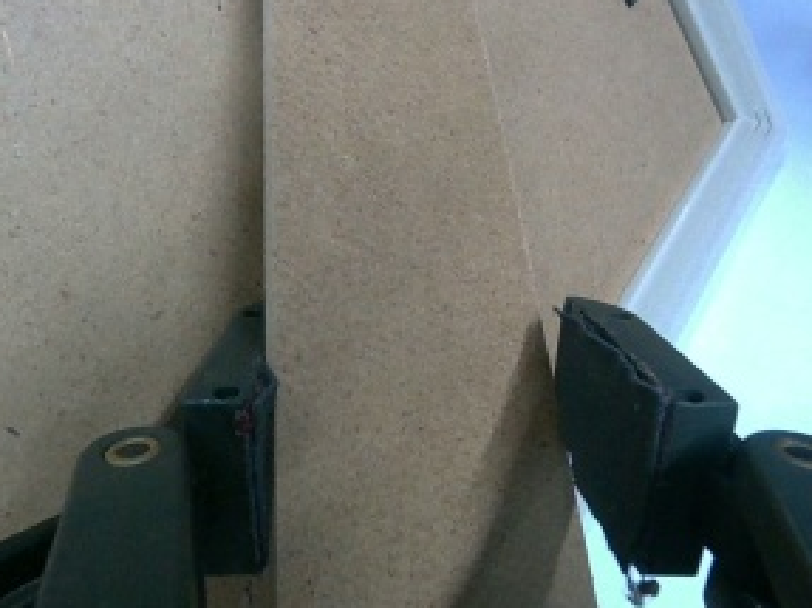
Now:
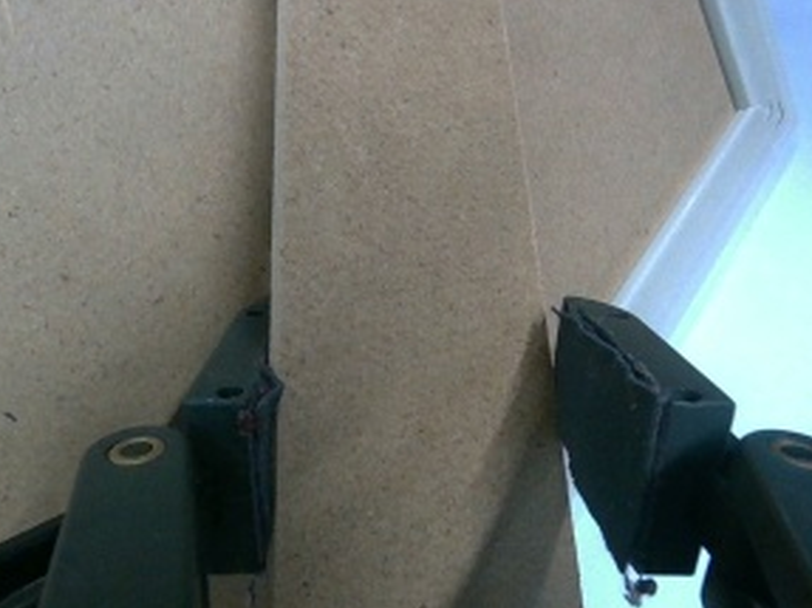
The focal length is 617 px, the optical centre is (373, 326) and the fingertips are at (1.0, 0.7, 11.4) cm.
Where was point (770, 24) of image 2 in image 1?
[749, 36]
